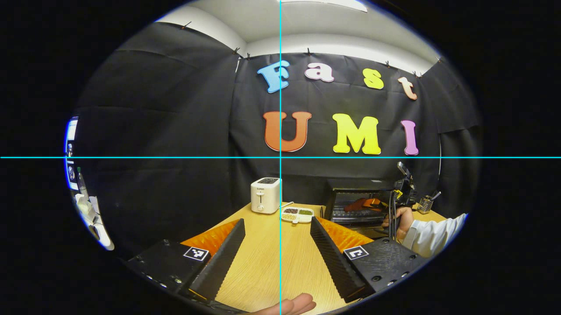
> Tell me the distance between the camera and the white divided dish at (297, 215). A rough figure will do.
Around 579 mm.
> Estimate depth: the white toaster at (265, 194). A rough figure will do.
Close to 596 mm.
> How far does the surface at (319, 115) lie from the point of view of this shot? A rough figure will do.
I'd say 836 mm.
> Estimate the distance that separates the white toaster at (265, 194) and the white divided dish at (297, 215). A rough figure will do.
I'd say 176 mm.
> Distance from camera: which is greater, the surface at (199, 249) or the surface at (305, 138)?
The surface at (305, 138) sits farther back.
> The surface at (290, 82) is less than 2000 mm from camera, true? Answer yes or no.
Yes
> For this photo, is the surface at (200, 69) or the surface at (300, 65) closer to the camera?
I'd say the surface at (200, 69).
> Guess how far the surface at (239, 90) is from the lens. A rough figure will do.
Roughly 875 mm from the viewpoint.
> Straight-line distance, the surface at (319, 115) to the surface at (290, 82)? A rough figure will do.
Straight line: 356 mm.
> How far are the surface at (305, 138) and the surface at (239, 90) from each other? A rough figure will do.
~618 mm
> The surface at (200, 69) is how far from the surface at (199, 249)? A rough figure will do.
Looks like 940 mm.
